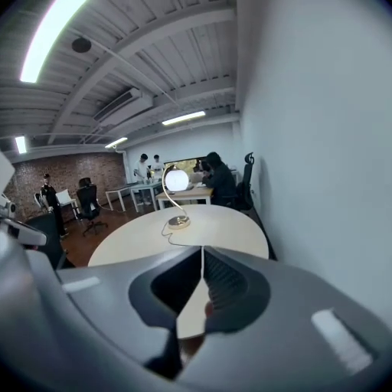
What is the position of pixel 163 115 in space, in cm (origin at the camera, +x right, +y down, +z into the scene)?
(-102.4, -245.9, 303.2)

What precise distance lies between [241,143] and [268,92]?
7.906ft

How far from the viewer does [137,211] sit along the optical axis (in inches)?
123.91

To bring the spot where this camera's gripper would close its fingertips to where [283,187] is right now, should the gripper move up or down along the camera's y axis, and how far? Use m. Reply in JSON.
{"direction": "up", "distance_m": 0.110}

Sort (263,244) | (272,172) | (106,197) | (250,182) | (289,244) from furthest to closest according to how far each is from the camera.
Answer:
(106,197) > (250,182) > (272,172) > (289,244) > (263,244)

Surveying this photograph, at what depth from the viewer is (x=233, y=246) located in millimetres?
466

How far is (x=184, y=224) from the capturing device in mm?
702

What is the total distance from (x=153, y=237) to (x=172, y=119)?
2.742 m

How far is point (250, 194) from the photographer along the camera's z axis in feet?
5.001

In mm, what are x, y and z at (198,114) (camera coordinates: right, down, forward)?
(43, -1883, 2320)

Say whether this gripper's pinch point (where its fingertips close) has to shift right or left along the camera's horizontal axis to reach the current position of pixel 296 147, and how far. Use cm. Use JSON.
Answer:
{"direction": "right", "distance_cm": 61.4}

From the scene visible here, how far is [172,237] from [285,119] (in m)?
1.071

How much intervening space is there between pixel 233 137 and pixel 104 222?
177.46 inches

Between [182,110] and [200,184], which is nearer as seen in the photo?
[200,184]

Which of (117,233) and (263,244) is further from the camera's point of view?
(117,233)

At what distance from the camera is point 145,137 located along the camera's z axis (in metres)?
3.696

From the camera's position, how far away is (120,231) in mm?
732

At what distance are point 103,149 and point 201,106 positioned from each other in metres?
4.096

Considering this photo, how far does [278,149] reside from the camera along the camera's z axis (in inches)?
31.02

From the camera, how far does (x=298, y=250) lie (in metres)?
0.541

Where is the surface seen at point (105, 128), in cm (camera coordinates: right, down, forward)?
(-280.0, -200.7, 271.3)

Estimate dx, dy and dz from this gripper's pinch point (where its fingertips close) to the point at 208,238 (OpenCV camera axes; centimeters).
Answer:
(6.3, 16.5, 45.1)

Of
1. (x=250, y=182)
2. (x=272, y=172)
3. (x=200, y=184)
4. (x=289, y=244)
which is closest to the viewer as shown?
(x=289, y=244)

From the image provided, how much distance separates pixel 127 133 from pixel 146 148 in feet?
3.360

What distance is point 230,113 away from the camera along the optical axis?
289.9cm

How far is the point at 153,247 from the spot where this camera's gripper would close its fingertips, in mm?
532

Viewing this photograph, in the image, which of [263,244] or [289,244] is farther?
[289,244]
